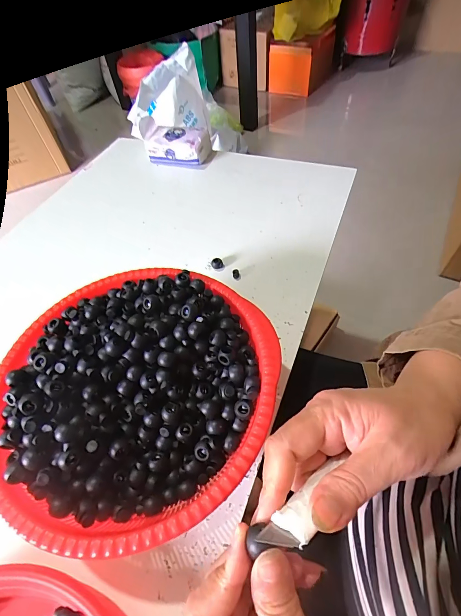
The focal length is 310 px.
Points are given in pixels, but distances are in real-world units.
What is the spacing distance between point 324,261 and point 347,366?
0.143 metres

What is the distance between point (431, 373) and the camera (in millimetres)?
208

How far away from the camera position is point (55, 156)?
1451 mm

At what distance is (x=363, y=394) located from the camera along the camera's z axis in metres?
0.193

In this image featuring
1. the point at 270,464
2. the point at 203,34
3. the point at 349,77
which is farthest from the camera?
the point at 203,34

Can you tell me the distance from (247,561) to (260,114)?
6.855 feet

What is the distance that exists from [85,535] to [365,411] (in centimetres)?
18.9

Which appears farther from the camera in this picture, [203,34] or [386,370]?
[203,34]

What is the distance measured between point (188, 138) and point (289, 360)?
0.450 metres

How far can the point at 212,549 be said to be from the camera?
26.0 cm

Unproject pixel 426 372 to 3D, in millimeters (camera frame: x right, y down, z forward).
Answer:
(131, 43, 211)

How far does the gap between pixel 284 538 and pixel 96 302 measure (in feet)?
0.810

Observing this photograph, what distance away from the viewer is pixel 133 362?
26.4 centimetres

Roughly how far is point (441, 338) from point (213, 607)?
21.7 centimetres

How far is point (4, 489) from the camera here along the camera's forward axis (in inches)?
8.63

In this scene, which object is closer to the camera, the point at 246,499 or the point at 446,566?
the point at 446,566

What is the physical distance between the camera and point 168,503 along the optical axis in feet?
0.798

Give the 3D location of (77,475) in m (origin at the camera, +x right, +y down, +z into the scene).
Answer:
(-0.114, 0.125, 0.236)

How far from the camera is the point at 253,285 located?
1.375ft

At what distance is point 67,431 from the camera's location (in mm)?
233

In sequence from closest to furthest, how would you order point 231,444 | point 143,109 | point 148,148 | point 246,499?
point 231,444 < point 246,499 < point 148,148 < point 143,109

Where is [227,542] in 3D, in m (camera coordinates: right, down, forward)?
(-0.002, 0.194, 0.261)

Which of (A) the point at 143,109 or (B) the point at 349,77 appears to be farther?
(B) the point at 349,77
